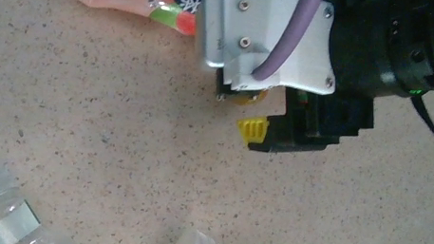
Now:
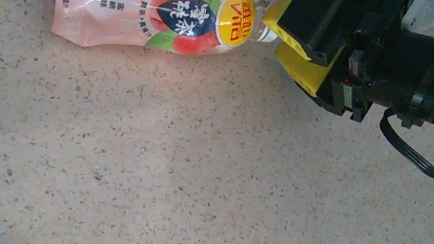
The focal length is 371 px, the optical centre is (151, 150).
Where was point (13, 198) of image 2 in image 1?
[25, 158]
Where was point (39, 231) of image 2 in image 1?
[49, 189]
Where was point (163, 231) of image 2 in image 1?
[167, 192]
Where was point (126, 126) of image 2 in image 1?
[132, 92]
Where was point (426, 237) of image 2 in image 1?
[419, 207]
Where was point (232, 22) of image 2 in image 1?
out of view
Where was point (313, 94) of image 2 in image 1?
hidden
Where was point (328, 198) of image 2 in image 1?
[325, 167]
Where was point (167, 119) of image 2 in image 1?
[171, 86]
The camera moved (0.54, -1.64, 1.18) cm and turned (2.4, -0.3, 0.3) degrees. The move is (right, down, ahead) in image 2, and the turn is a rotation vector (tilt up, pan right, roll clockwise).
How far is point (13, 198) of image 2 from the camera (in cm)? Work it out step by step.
Same point in image 1: (25, 158)
Lens distortion: small
Corrected for the turn = (25, 158) rotated by (-2.4, 0.3, -0.3) degrees = (27, 174)
Shift in y = 174 - 198 = -24 px
Pixels from centre = 174 - 150 = 24 px
Depth = (focal length · move down - pixels from centre · move ahead) / shift = (371 · (-1.64) - 24 · 1.18) / (-24) = (-608.44 - 28.32) / (-24) = -636.76 / (-24) = 26.5 cm
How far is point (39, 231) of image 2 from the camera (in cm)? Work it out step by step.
Same point in image 1: (49, 189)
Lens distortion: small
Corrected for the turn = (49, 189) rotated by (-2.4, 0.3, -0.3) degrees = (51, 205)
Shift in y = 205 - 231 = -26 px
Pixels from centre = 205 - 150 = 55 px
Depth = (focal length · move down - pixels from centre · move ahead) / shift = (371 · (-1.64) - 55 · 1.18) / (-26) = (-608.44 - 64.9) / (-26) = -673.34 / (-26) = 25.9 cm
